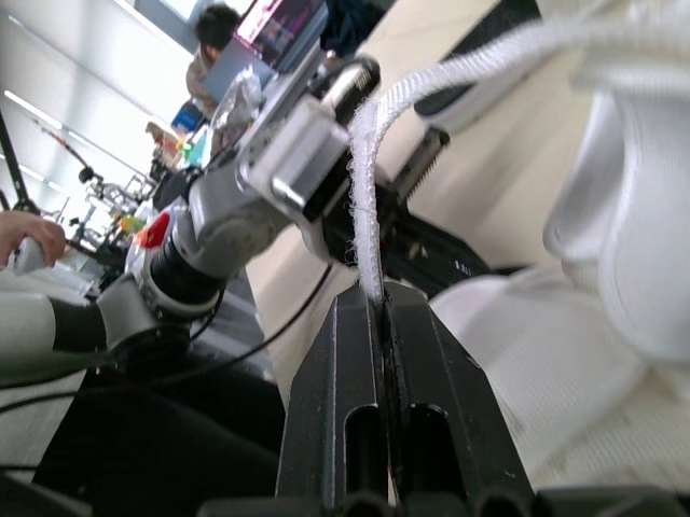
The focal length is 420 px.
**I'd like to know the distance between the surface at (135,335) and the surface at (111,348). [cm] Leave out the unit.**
2.1

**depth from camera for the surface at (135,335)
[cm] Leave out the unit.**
33.4

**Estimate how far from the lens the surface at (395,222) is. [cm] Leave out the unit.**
21.6

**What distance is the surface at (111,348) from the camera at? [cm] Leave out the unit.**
33.3

